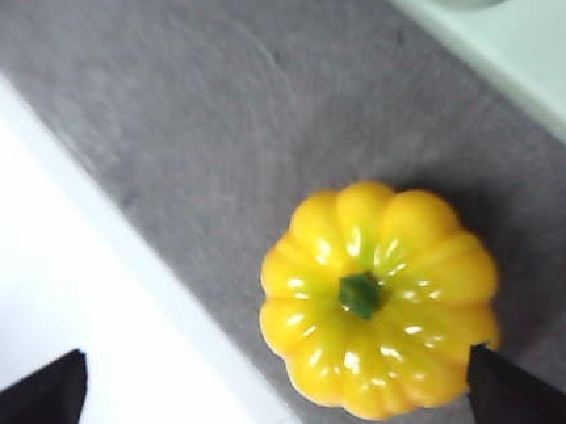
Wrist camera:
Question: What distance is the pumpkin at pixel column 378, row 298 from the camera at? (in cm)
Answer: 18.5

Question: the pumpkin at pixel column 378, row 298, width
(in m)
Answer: 0.072

